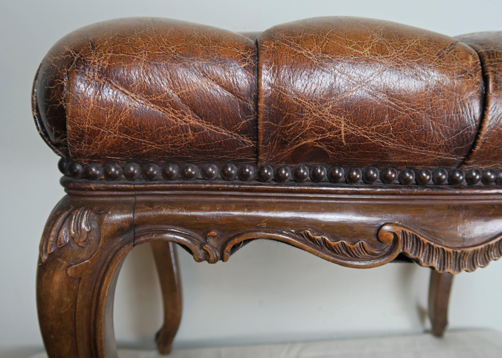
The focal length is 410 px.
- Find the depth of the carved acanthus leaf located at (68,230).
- That's 23.9 centimeters.
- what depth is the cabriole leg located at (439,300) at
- About 54.8 centimeters.
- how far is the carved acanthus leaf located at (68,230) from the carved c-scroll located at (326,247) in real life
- 15.2 centimeters
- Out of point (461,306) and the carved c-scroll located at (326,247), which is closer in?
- the carved c-scroll located at (326,247)
